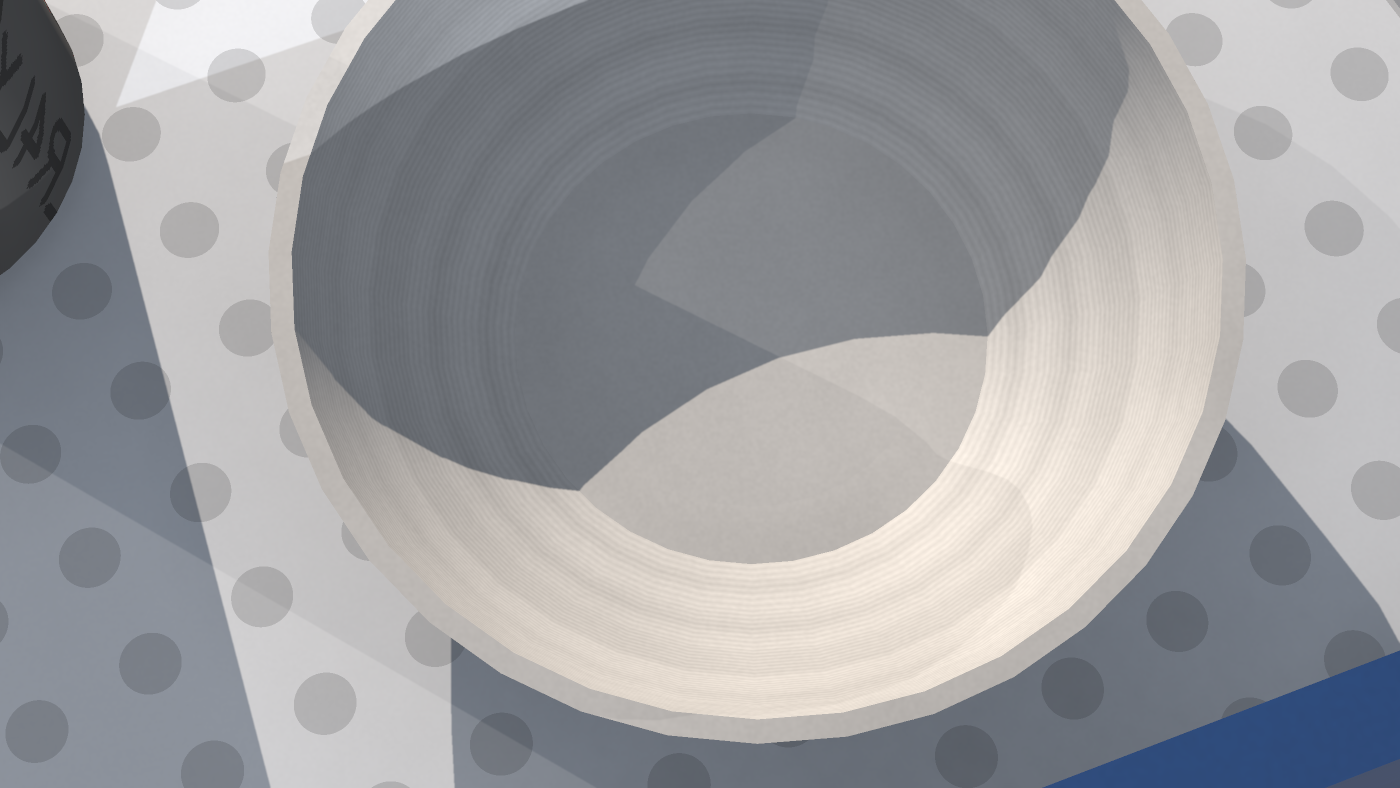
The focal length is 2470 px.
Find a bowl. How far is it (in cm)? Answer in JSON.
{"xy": [757, 337], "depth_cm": 35.2}
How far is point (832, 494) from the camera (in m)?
0.34
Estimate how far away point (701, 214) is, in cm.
35.7
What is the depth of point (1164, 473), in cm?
31.5
